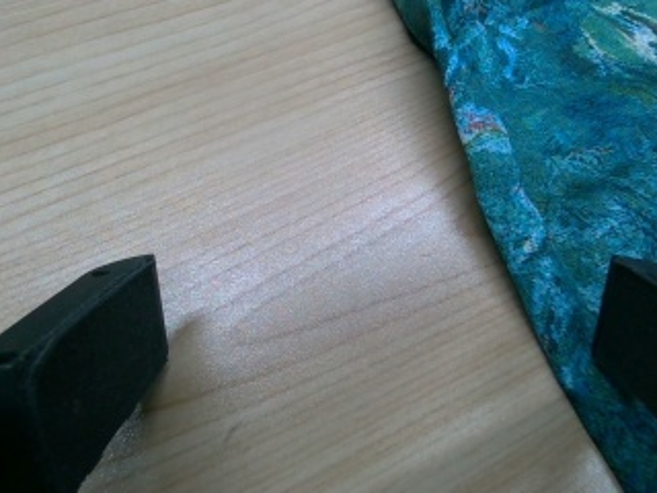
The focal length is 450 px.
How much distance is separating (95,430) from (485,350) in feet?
0.25

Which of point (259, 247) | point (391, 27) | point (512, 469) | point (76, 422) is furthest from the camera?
point (391, 27)

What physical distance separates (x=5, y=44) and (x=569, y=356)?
0.18m

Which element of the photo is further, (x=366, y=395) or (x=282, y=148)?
(x=282, y=148)

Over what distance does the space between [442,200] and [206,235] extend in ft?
0.20

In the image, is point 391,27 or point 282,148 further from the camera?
point 391,27

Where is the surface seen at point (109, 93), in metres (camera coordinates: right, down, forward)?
(-0.064, -0.045, 0.131)

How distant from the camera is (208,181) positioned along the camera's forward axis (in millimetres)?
117

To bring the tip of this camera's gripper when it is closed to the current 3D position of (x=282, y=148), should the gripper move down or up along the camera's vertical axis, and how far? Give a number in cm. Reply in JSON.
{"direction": "up", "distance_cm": 3.4}

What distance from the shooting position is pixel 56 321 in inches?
2.48

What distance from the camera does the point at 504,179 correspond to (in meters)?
0.11

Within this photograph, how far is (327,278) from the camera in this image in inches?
4.11

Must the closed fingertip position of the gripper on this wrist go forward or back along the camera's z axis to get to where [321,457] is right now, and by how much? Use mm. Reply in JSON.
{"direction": "back", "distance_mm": 26}

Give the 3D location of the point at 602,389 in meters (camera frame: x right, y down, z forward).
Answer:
(0.056, 0.029, 0.090)

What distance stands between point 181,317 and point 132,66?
0.274 ft

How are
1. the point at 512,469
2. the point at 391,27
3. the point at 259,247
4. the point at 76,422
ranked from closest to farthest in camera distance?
the point at 76,422
the point at 512,469
the point at 259,247
the point at 391,27

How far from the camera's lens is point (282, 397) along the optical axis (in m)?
0.09

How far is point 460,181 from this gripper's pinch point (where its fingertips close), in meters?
0.03

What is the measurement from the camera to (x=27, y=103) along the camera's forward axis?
0.423 feet

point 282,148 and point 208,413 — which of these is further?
point 282,148

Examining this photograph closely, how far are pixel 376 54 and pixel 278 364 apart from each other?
9.9 cm

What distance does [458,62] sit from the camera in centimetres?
12.6

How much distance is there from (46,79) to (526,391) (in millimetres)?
155

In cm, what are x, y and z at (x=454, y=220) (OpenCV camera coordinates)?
(3.2, -0.6, 11.1)

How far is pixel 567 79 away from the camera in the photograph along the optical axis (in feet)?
0.43

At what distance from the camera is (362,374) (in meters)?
0.09

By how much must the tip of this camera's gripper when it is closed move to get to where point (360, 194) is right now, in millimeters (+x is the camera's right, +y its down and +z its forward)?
(-3, -21, 1)
